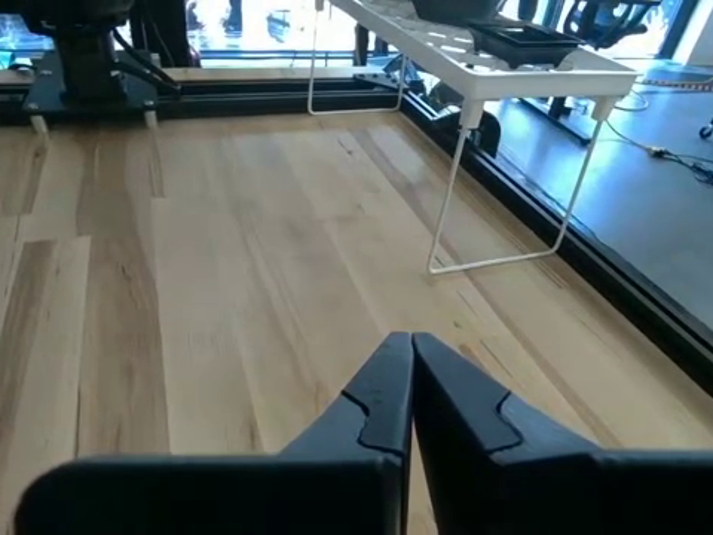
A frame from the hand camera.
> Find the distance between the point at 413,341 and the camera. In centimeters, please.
10.1
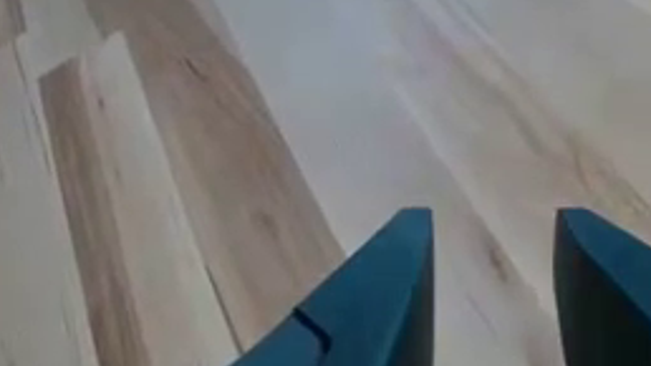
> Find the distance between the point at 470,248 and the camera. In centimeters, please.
25.6
